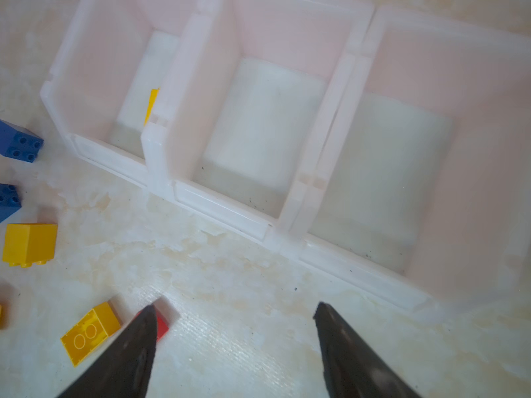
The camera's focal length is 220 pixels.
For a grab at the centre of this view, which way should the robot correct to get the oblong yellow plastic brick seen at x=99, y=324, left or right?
left
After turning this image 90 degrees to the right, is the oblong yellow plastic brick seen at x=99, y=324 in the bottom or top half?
top
